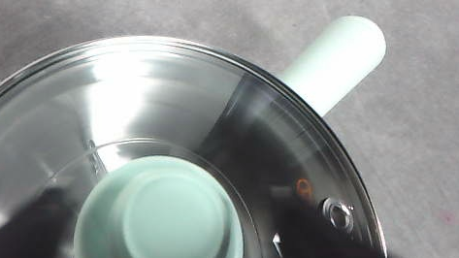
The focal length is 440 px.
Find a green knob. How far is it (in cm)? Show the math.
Position in the image: (160, 232)
Opposite edges: (74, 237), (243, 237)
Size in the image = 243 - 74 = 169 px
Physical size: about 4.4 cm
Distance = focal length * physical size / size in the image = 440 * 4.4 / 169 = 11.5 cm
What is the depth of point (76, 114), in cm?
16.5
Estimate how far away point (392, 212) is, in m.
0.310
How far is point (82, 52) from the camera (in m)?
0.164
